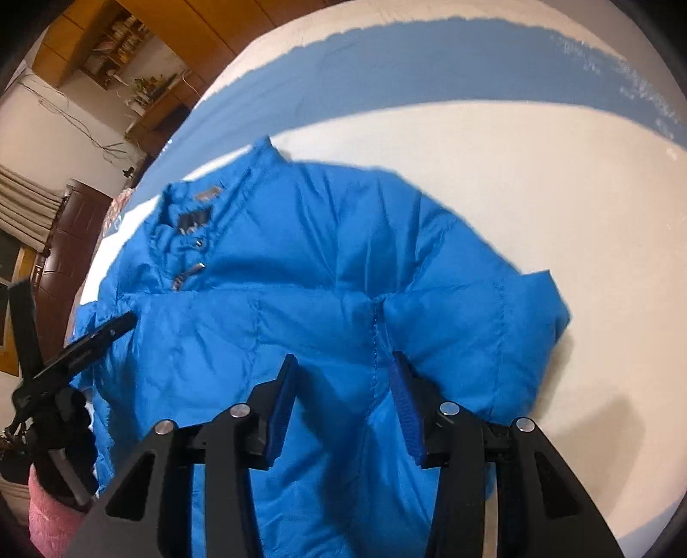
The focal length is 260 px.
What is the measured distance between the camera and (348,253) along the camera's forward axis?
13.3 centimetres

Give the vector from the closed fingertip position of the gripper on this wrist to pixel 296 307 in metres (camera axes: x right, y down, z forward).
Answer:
(-0.025, -0.029, 0.004)

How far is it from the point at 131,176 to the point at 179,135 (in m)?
2.23

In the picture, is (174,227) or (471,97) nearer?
(471,97)

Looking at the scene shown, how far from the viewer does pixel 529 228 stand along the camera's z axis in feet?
0.38

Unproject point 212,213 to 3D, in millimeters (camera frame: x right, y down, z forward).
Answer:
(-112, -68, 200)

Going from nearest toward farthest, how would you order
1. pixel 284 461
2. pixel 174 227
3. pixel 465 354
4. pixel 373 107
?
pixel 465 354 < pixel 284 461 < pixel 373 107 < pixel 174 227

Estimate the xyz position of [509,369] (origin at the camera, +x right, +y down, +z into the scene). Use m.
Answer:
(0.060, 0.028, 0.079)

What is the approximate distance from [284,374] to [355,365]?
3.5 cm

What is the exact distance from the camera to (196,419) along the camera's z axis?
0.14m

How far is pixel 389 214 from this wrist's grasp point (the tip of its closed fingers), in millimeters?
80

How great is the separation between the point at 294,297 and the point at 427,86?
217 mm

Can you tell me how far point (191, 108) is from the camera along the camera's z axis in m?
1.57

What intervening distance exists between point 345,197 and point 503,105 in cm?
15.9

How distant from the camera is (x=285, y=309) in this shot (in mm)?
136

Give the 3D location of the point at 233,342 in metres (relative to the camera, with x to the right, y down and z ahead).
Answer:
(-0.066, 0.031, 0.148)

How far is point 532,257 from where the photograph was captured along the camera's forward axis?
0.11m

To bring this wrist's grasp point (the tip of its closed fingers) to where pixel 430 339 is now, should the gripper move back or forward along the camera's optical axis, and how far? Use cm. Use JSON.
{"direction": "back", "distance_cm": 2.7}

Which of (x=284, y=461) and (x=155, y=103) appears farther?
(x=155, y=103)

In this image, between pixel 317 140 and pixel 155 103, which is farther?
pixel 155 103

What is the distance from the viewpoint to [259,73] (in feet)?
1.07

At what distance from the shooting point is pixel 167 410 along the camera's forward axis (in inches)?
5.74

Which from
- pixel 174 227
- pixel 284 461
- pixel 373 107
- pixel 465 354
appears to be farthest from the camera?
pixel 174 227

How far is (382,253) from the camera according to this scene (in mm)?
127

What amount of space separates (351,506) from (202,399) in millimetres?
109

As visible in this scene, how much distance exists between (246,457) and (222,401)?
87mm

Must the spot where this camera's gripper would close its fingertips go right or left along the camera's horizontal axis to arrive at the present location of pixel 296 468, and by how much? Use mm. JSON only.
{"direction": "left", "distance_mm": 24}
